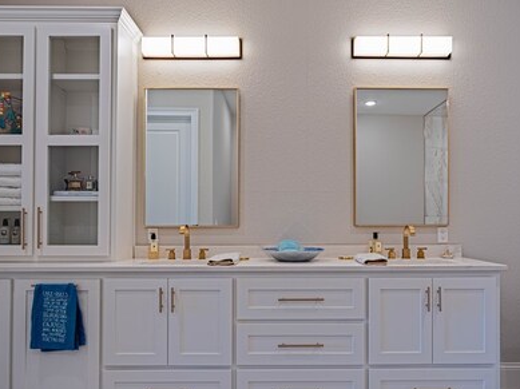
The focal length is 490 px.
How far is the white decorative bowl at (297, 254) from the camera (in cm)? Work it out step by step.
Opposite edges: (263, 251), (323, 251)
Actual size ≈ 33.9 cm
Size in the image = 323 - 263 = 60 px
Depth = focal length · actual size / size in the image = 490 · 33.9 / 60 = 276.9 cm
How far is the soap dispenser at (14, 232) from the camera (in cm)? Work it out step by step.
Opposite edges: (15, 217), (15, 244)
Actual size ≈ 15.0 cm
Size in the image = 244 - 217 = 27 px
Depth = focal length · actual size / size in the image = 490 · 15.0 / 27 = 272.2 cm
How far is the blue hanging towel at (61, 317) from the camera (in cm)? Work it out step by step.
Opposite edges: (58, 283), (58, 351)
Actual size ≈ 33.9 cm
Size in the image = 351 - 283 = 68 px
Depth = focal length · actual size / size in the image = 490 · 33.9 / 68 = 244.3 cm
